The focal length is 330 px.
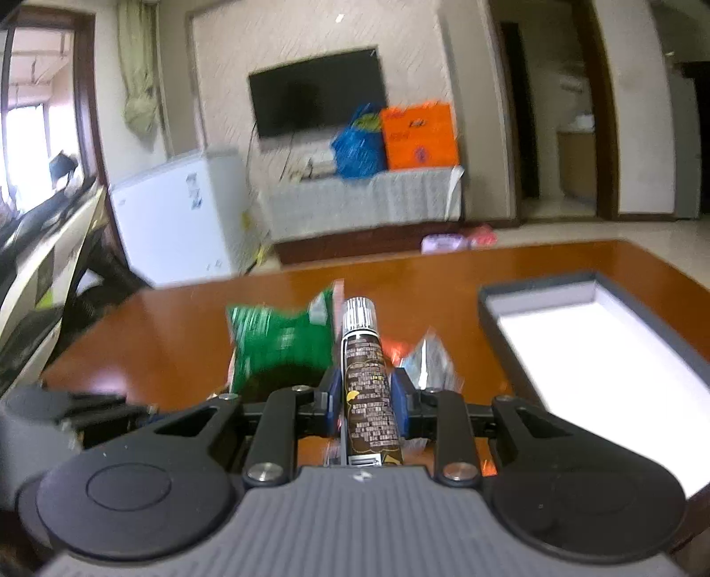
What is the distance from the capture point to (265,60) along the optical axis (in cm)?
197.6

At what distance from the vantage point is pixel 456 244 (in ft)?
6.257

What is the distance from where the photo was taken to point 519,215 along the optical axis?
233.2 centimetres

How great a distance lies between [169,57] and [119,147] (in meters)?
0.902

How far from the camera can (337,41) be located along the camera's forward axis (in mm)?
1890

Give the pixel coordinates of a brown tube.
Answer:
[368, 390]

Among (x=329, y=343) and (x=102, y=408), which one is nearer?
(x=102, y=408)

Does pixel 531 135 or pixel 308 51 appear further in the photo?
pixel 531 135

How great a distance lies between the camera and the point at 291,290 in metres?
0.583

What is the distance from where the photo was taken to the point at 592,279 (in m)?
0.360

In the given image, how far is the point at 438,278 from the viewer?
1.743ft

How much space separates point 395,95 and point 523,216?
1528mm

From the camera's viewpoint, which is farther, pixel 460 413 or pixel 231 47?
pixel 231 47

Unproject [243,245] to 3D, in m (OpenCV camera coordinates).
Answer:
(-0.852, -0.382, 2.250)

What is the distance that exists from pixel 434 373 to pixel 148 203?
234.4cm

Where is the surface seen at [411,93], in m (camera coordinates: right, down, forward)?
(0.359, -1.489, 2.047)

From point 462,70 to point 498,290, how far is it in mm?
2282

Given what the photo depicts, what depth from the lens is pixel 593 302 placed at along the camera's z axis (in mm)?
369
